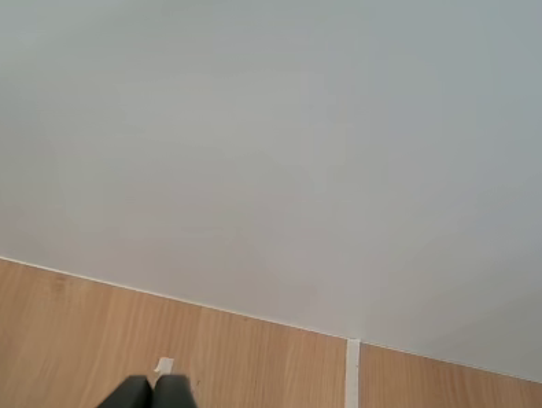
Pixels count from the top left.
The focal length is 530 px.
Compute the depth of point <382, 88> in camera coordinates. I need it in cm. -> about 30 cm
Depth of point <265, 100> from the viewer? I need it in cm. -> about 31 cm
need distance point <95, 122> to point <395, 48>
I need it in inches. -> about 7 in
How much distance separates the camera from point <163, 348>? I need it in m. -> about 0.44 m
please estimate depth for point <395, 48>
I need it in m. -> about 0.28 m
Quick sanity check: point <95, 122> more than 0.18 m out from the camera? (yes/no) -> yes
